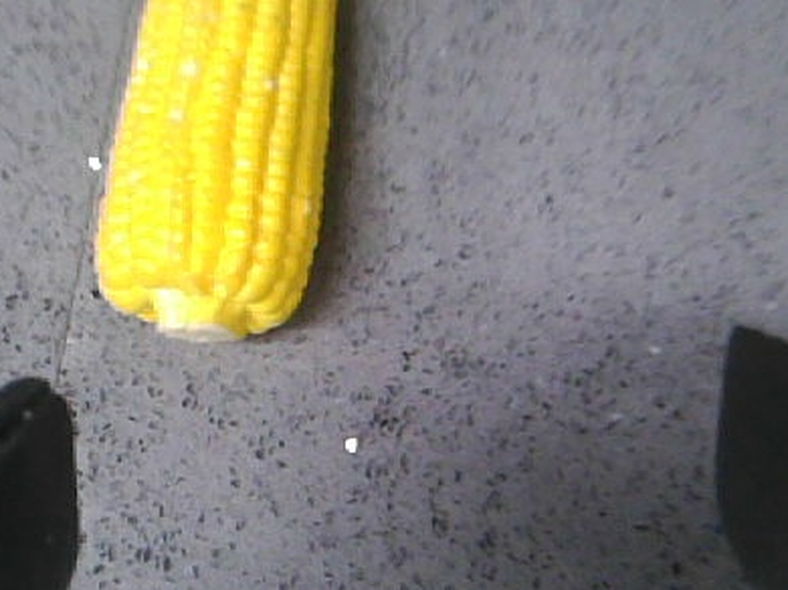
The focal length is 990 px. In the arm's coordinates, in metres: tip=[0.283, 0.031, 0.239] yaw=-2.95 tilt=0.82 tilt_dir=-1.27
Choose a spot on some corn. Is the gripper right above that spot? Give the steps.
Corn: pixel (213, 203)
Spot straight below the gripper: (476, 552)
Offset right in the picture ≈ -0.051 m
Offset up in the picture ≈ 0.069 m
Picture right, in the arm's axes = (cos(yaw), sin(yaw)) = (cos(-2.95), sin(-2.95)) = (-0.982, -0.190)
Picture up, in the arm's axes = (-sin(yaw), cos(yaw)) = (0.190, -0.982)
Move = offset right × picture right + offset up × picture up = -0.051 × (-0.982, -0.190) + 0.069 × (0.190, -0.982) = (0.063, -0.058) m
Target = tip + move = (0.283, 0.031) + (0.063, -0.058) = (0.346, -0.027) m
Distance to move = √(0.063² + (-0.058)²) = 0.086 m
Lined up (within 0.02 m)? 0.086 ≥ 0.02, so no
